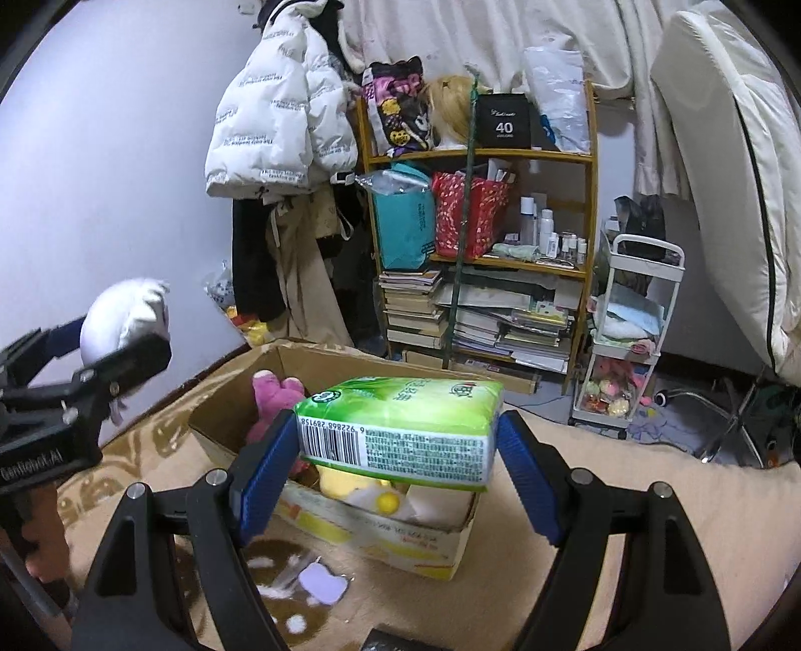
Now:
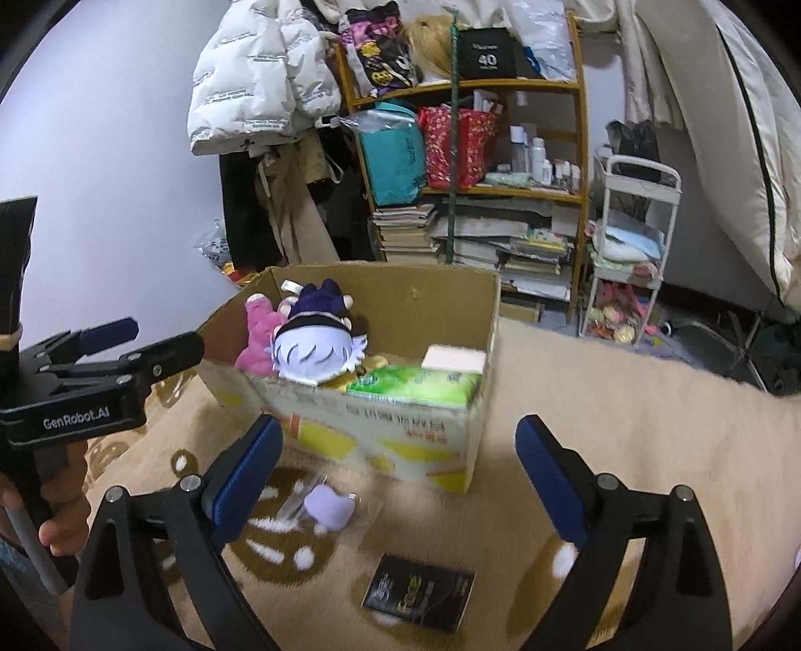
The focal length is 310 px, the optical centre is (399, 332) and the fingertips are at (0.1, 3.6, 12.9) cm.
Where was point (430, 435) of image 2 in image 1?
[423, 543]
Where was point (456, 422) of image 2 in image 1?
[448, 538]
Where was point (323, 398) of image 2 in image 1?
[325, 502]
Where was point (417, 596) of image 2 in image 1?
out of view
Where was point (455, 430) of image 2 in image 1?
[446, 542]
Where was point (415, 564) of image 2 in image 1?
[401, 638]
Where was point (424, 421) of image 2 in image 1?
[419, 535]
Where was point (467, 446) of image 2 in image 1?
[455, 550]
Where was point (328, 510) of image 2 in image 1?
[321, 587]
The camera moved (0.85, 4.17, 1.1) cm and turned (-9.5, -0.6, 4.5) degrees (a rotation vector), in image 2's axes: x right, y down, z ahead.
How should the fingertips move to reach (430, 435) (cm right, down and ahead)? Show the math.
Same point in image 1: (423, 543)
Lens distortion: too large to triangulate
Depth: about 16.0 cm
Right of the camera: about 1.7 cm
Down from the camera: about 5.6 cm
From the fingertips = (right, down, depth) - fingertips = (1.7, 5.6, 16.0) - (0.1, 3.6, 12.9) = (1.6, 2.0, 3.1) cm
If I closed now, would that point be between the fingertips? no
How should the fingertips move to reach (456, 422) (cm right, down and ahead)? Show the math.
Same point in image 1: (448, 538)
Lens distortion: too large to triangulate
Depth: about 14.5 cm
Right of the camera: about 2.8 cm
Down from the camera: about 4.4 cm
From the fingertips = (right, down, depth) - fingertips = (2.8, 4.4, 14.5) - (0.1, 3.6, 12.9) = (2.7, 0.8, 1.6) cm
If I closed now, would that point be between the fingertips? maybe
